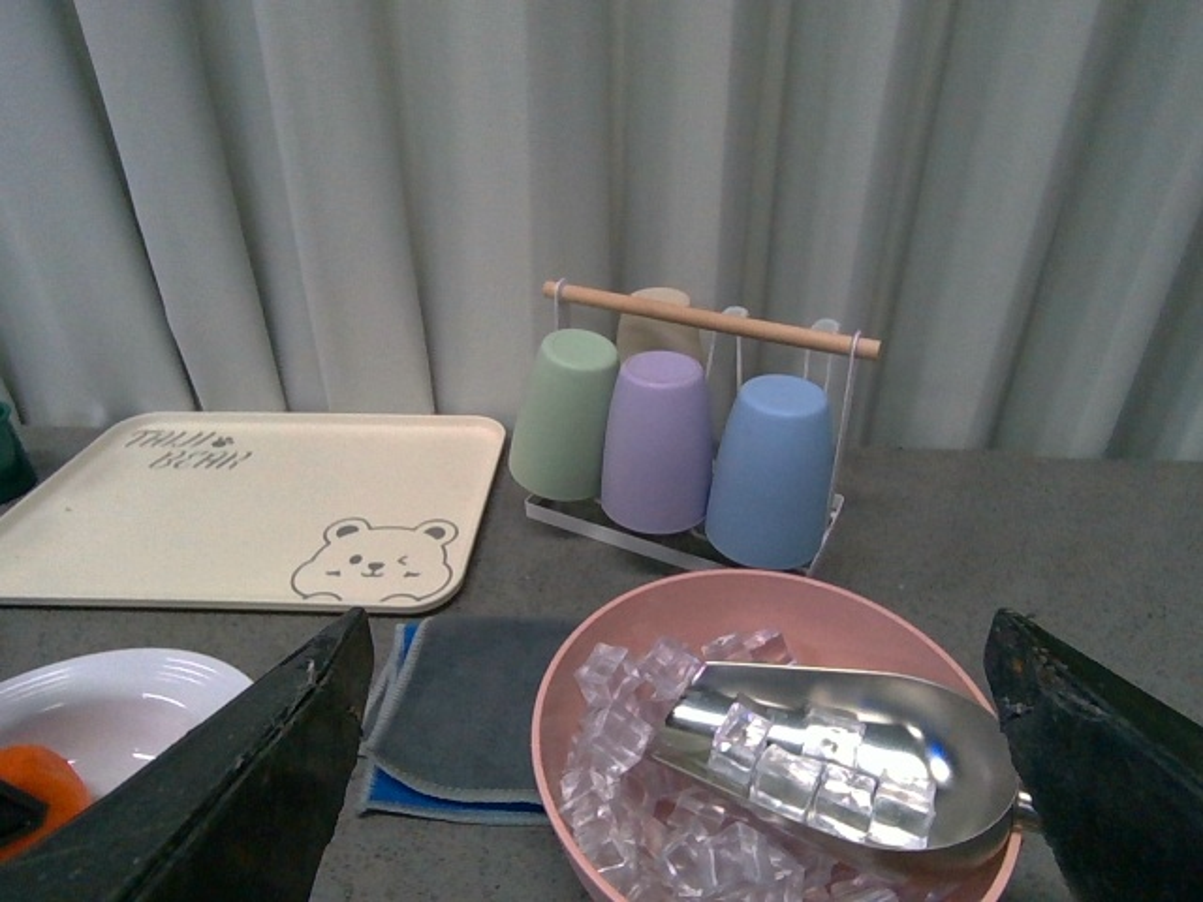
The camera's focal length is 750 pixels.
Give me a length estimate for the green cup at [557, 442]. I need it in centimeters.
12.2
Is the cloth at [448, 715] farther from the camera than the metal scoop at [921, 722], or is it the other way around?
cloth
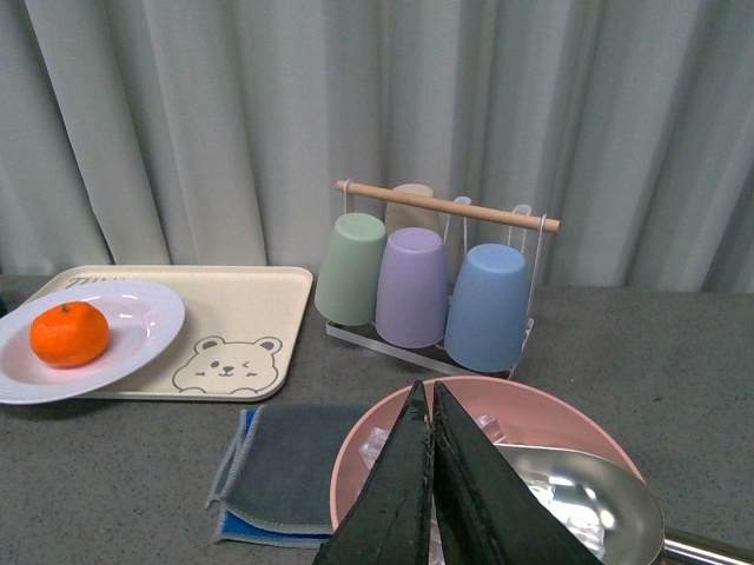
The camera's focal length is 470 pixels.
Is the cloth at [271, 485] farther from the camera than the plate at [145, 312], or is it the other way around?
plate
